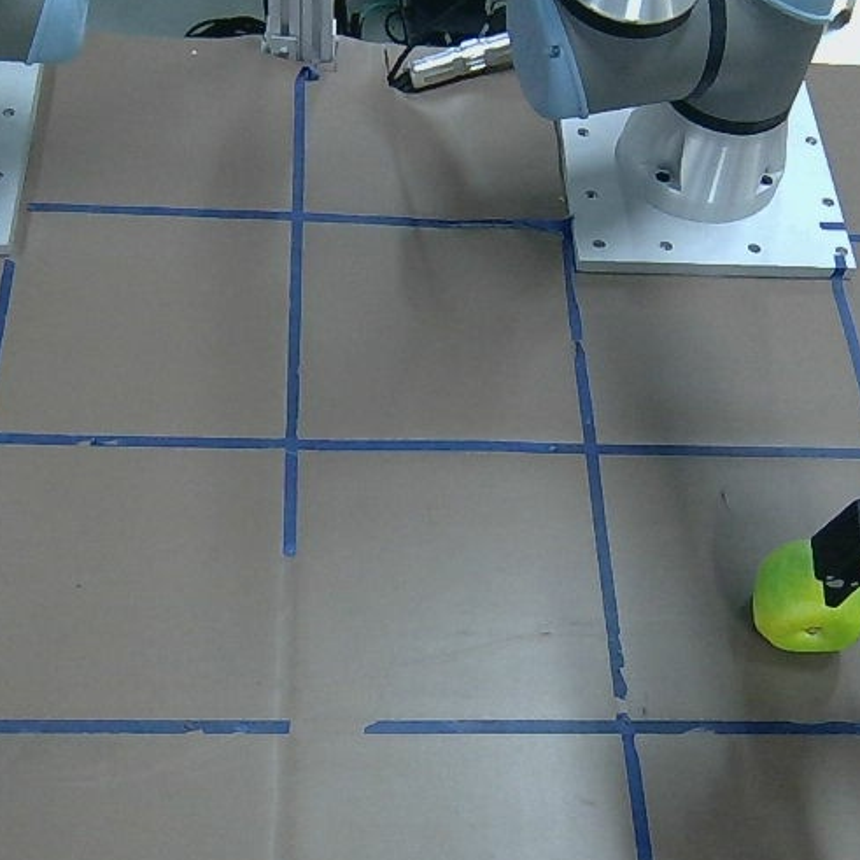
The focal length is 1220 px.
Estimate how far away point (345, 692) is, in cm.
86.5
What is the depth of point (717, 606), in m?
0.913
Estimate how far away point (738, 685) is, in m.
0.886
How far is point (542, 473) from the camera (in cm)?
96.2
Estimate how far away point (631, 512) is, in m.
0.951
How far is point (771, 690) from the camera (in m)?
0.881
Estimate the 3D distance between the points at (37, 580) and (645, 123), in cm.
65.8
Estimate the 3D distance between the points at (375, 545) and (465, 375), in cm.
17.7
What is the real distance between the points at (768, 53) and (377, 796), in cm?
65.0
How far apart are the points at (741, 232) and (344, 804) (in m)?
0.630
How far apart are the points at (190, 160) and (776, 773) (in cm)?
73.5
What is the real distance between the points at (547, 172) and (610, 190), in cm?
6.4
